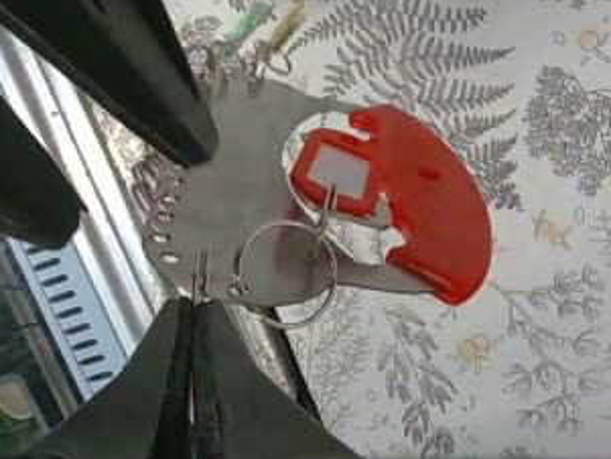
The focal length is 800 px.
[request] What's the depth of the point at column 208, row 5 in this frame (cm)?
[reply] approximately 40.9cm
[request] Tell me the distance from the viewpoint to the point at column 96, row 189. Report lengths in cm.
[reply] approximately 44.9cm
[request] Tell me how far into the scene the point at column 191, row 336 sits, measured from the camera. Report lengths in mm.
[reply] approximately 115mm
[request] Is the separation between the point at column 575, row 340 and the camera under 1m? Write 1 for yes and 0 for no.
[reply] 1
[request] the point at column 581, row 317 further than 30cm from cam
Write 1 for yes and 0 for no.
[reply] 1
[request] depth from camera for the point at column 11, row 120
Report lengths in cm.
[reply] approximately 13.6cm
